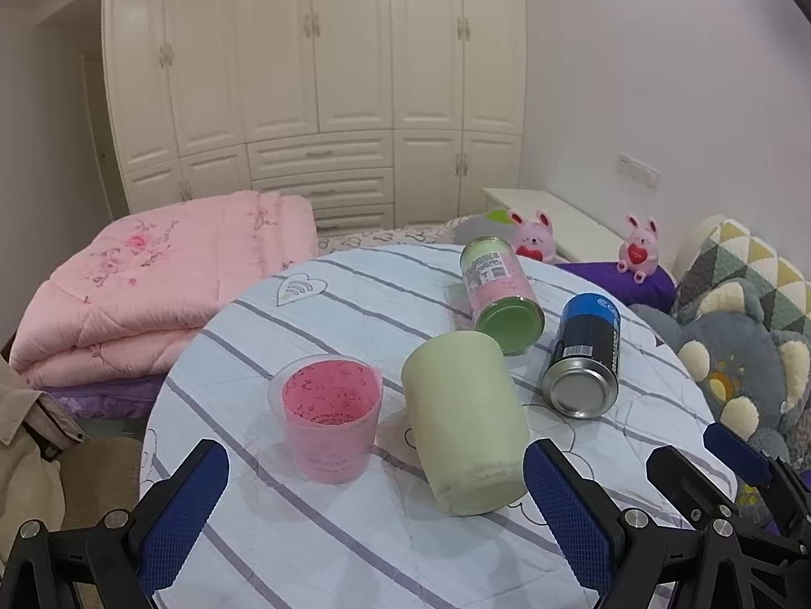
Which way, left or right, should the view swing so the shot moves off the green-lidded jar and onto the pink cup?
Left.
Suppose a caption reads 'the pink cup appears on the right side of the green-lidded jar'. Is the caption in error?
Yes.
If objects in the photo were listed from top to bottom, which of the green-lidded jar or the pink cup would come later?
The pink cup.
